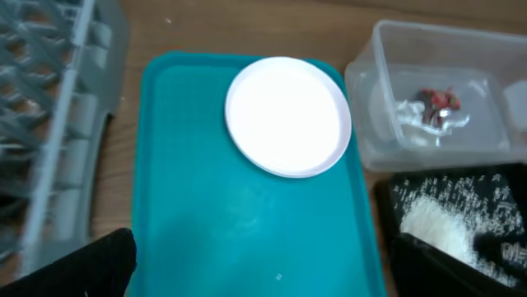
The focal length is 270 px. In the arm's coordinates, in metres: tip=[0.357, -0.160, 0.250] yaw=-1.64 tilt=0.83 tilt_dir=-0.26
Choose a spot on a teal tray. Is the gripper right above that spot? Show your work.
Teal tray: at (248, 233)
Spot straight below the gripper: (219, 246)
Offset right in the image ≈ 0.035 m
Offset up in the image ≈ 0.014 m
Image right, in the arm's axes = (cos(yaw), sin(yaw)) = (cos(-1.64), sin(-1.64)) = (-0.069, -0.998)
Image up, in the arm's axes = (-sin(yaw), cos(yaw)) = (0.998, -0.069)
Move = offset right * image right + offset up * image up = 0.035 * (-0.069, -0.998) + 0.014 * (0.998, -0.069) = (0.012, -0.036) m
Goal = tip + move = (0.357, -0.160) + (0.012, -0.036) = (0.369, -0.196) m
Distance to move = sqrt(0.012^2 + (-0.036)^2) = 0.038 m
Lined up (within 0.02 m)? 0.038 >= 0.02, so no
